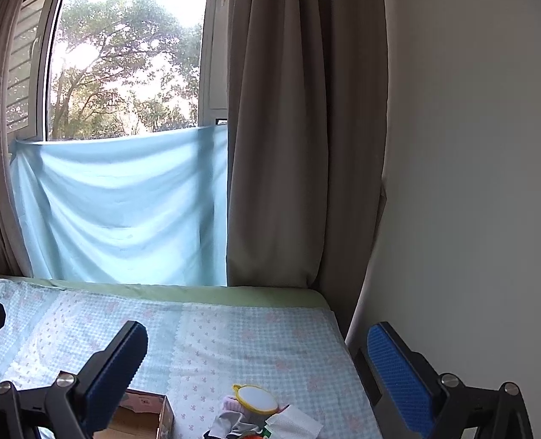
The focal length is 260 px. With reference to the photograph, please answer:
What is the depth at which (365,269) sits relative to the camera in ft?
3.20

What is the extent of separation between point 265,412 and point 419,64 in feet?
3.42

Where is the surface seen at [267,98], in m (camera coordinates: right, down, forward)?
(-0.005, -0.402, 0.798)

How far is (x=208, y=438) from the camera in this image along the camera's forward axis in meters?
0.40

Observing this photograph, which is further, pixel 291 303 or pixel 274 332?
pixel 291 303

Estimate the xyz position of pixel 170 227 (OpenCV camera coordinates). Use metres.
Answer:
(-0.461, 0.028, 1.142)

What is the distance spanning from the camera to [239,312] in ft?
2.87

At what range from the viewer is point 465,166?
489 millimetres

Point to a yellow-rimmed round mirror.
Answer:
[255,398]

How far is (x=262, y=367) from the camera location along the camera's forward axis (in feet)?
2.15

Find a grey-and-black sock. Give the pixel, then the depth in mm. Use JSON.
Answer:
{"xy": [228, 431], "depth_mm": 434}

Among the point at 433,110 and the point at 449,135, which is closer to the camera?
the point at 449,135

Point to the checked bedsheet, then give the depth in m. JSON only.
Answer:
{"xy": [255, 341], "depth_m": 0.751}

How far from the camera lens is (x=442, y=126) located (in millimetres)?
558

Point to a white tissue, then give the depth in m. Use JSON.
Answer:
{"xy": [293, 426], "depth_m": 0.431}

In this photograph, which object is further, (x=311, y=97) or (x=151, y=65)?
(x=151, y=65)

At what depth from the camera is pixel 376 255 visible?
92.1cm

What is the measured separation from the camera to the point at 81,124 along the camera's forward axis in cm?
96.2

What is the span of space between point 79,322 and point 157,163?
2.407 feet

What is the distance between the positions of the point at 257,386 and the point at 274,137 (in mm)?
754

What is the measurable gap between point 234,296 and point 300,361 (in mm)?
387
